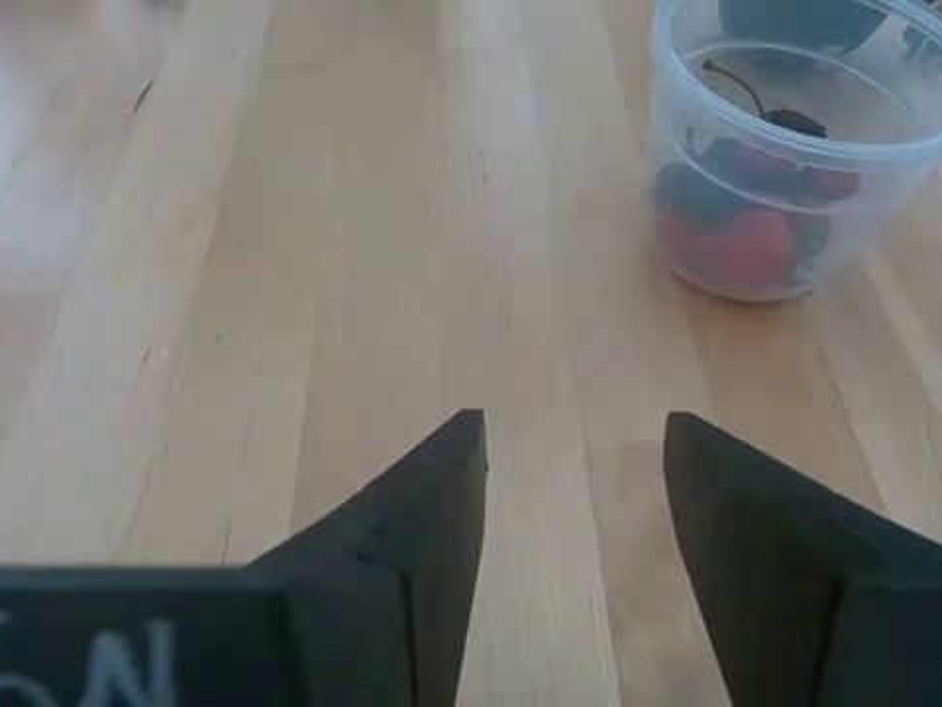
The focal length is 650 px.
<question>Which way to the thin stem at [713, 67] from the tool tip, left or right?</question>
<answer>Going by the photo, right.</answer>
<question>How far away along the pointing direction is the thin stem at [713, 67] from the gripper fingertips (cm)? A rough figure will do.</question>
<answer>Roughly 17cm.</answer>
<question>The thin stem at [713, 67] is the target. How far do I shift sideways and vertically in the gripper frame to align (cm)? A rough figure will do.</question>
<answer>It's 7cm right and 7cm up in the gripper's frame.</answer>
